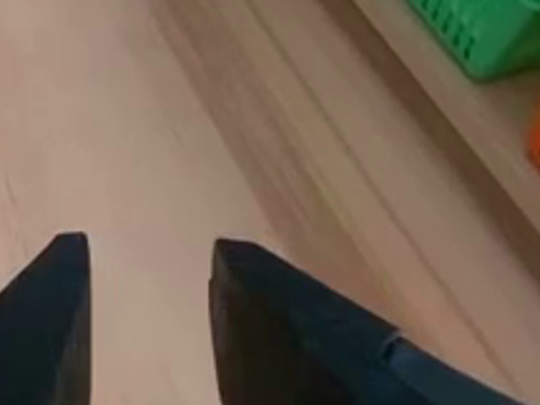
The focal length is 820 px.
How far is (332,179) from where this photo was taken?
359 millimetres

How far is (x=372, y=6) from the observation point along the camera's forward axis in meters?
0.36

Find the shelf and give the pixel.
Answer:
[418,96]

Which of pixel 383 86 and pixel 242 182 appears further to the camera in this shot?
pixel 383 86

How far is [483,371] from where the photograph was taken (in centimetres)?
33.0

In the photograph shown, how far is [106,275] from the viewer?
1.020 feet

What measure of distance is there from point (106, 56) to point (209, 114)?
55 mm

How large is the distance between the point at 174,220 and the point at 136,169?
1.08 inches

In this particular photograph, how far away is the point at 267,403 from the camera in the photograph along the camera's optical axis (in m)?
0.09

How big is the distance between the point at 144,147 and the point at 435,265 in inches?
4.94

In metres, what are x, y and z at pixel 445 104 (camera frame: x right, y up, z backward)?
(0.068, 0.040, -0.347)

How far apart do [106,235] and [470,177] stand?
160 millimetres

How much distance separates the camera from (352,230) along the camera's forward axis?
34.8cm

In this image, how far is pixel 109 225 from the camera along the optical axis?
322 millimetres

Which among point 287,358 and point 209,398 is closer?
point 287,358

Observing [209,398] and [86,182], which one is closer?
[209,398]

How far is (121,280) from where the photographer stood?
0.31 m

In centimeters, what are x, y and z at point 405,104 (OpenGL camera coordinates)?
(5.9, 4.5, -39.0)
